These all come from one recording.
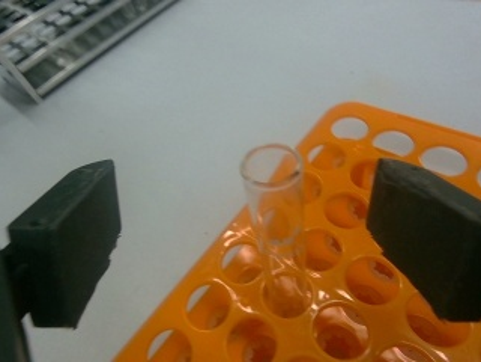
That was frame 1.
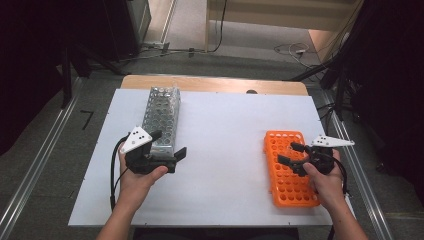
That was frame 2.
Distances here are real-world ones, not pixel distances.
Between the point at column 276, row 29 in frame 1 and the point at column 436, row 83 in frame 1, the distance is 164 millimetres.
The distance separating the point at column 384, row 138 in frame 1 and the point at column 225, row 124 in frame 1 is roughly 128 millimetres.
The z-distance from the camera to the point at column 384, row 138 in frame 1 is 172 millimetres.
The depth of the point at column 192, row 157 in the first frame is 249 millimetres.
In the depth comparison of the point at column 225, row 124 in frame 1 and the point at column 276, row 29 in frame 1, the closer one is the point at column 225, row 124 in frame 1.
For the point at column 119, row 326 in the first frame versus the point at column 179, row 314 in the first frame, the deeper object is the point at column 119, row 326 in the first frame.
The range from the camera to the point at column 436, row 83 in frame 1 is 248 millimetres.
